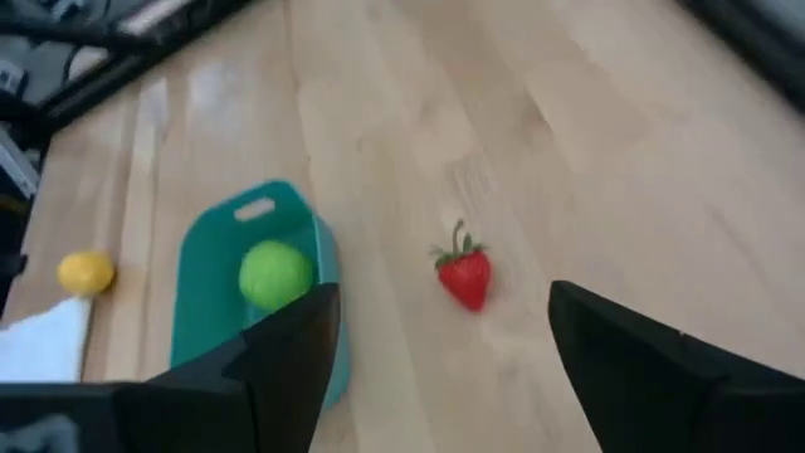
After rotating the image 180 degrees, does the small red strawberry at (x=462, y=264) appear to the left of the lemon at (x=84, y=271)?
yes
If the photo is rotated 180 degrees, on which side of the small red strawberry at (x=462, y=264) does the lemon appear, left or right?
right
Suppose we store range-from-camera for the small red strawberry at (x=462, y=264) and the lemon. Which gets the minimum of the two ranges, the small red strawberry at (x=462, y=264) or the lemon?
the small red strawberry
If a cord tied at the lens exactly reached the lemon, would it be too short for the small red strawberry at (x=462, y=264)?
no
